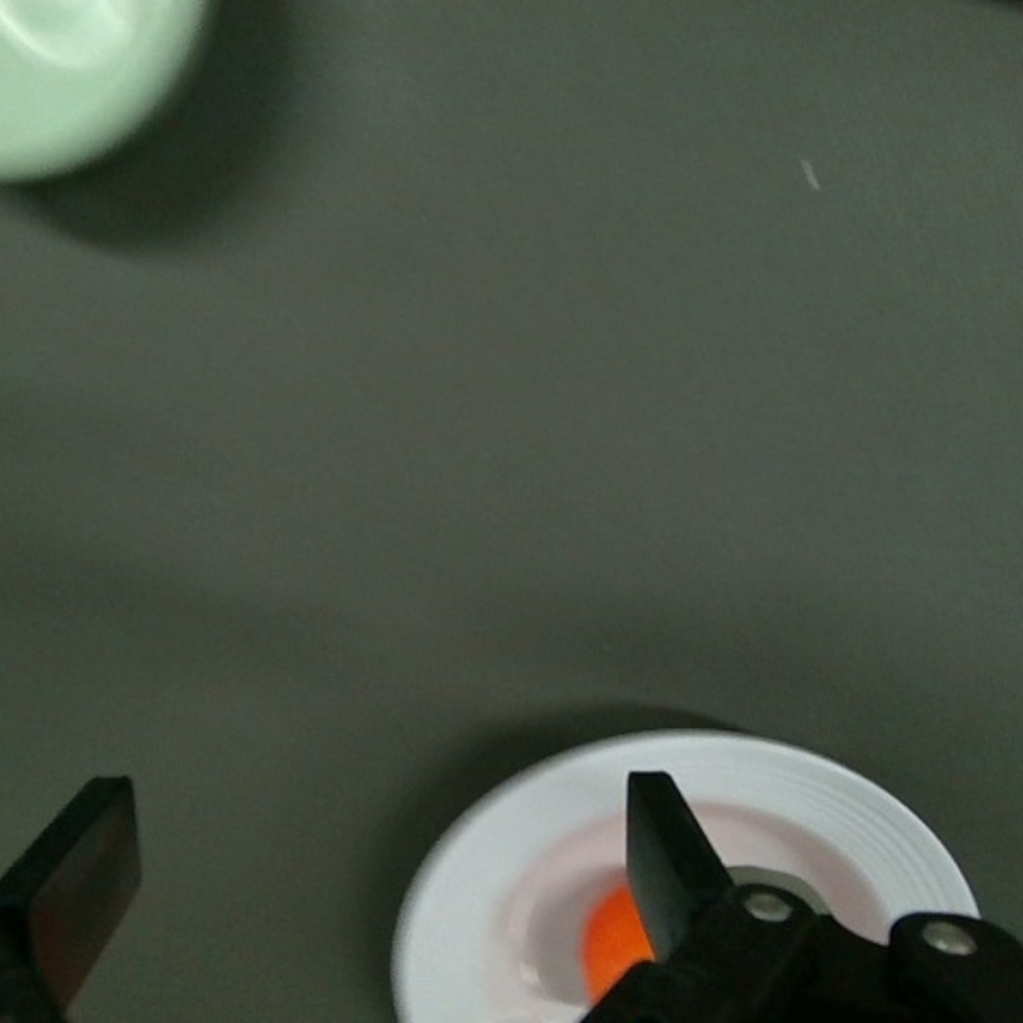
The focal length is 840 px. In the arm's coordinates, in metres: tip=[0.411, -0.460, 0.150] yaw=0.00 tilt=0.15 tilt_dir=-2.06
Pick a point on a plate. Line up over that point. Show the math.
Plate: pixel (506, 891)
Going straight down, the gripper lands at: (440, 582)
Gap right in the picture ≈ 0.025 m
Gap up in the picture ≈ -0.118 m
Picture right, in the arm's axes = (cos(yaw), sin(yaw)) = (cos(0.00), sin(0.00)) = (1.000, 0.000)
Picture up, in the arm's axes = (-sin(yaw), cos(yaw)) = (0.000, 1.000)
Move = gap right × picture right + gap up × picture up = 0.025 × (1.000, 0.000) + (-0.118) × (0.000, 1.000) = (0.025, -0.118) m
Target = tip + move = (0.411, -0.460) + (0.025, -0.118) = (0.436, -0.578) m
Length of the move = √(0.025² + (-0.118)²) = 0.121 m
Lined up before the move (within 0.02 m)? 0.121 ≥ 0.02, so no
